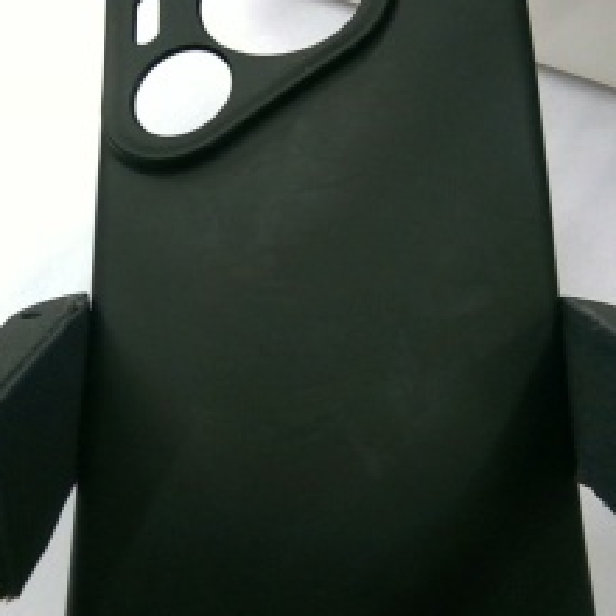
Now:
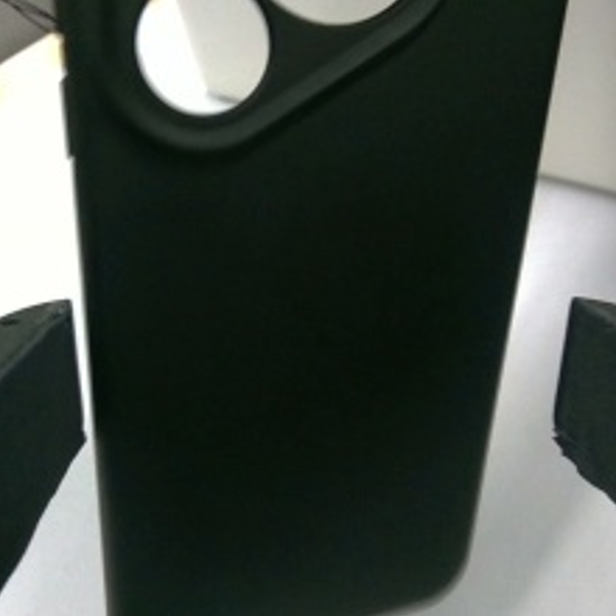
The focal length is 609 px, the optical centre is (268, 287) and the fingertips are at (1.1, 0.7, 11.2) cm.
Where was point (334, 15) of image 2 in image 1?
out of view
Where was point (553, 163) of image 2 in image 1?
[572, 64]
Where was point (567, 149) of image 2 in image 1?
[588, 53]
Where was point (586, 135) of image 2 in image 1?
[609, 41]
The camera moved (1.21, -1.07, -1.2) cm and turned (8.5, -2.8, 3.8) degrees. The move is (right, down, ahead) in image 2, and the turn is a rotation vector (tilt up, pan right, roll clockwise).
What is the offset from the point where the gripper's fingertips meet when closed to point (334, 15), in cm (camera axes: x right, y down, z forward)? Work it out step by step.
Match in image 1: out of view, so can't triangulate
Depth by eye ≈ 27.6 cm
Right of the camera = (x - centre x) * depth / focal length = (334 - 268) * 27.6 / 609 = 3.0 cm
Down from the camera = (y - centre y) * depth / focal length = (15 - 287) * 27.6 / 609 = -12.3 cm
From the fingertips = (right, down, depth) - fingertips = (3.0, -12.3, 27.6) - (1.1, 0.7, 11.2) = (1.9, -13.0, 16.4) cm
Between the fingers? no
